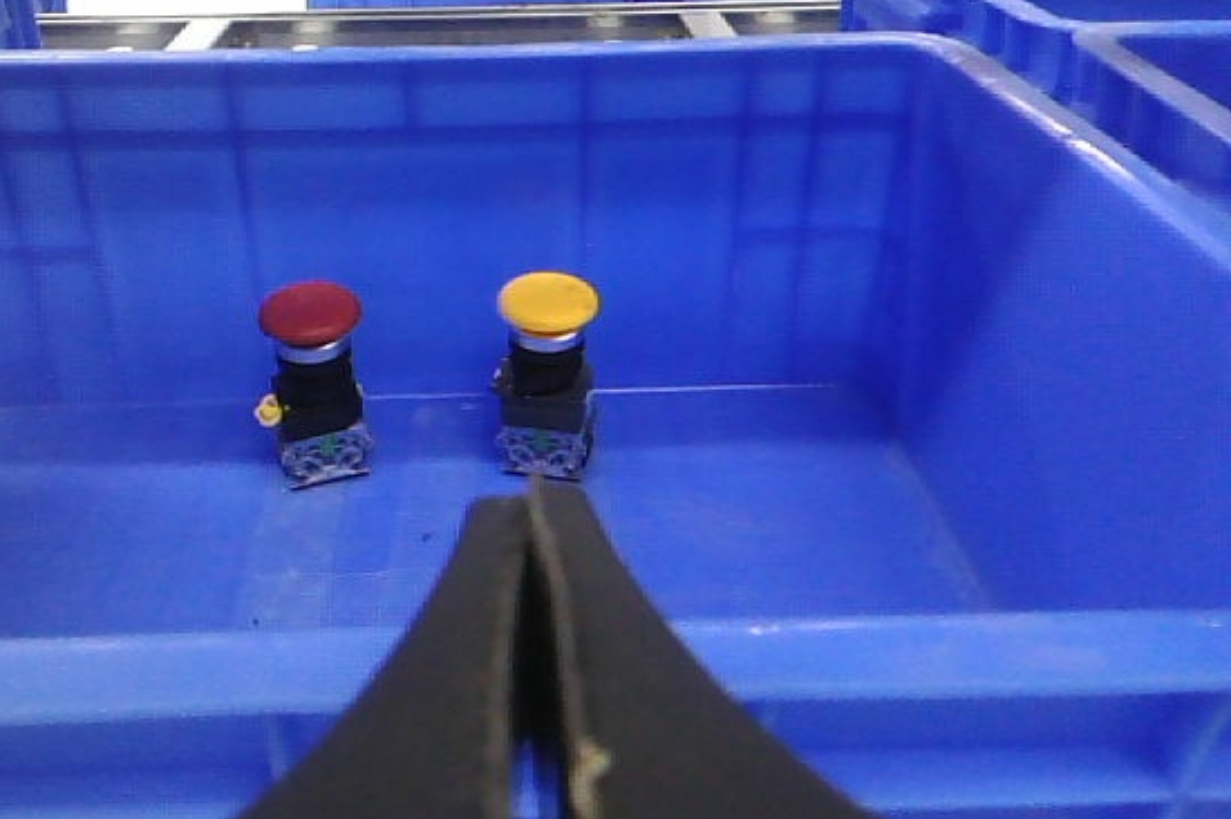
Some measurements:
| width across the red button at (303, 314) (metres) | 0.035 |
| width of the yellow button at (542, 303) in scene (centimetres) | 3.6 |
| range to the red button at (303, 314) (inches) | 15.6 |
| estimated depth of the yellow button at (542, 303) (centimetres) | 39.4 |
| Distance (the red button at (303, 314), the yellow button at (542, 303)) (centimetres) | 8.6 |
